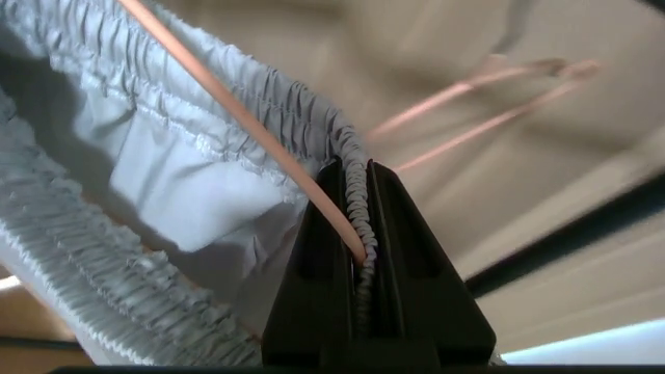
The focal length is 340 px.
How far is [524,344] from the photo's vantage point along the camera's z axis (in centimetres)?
93.5
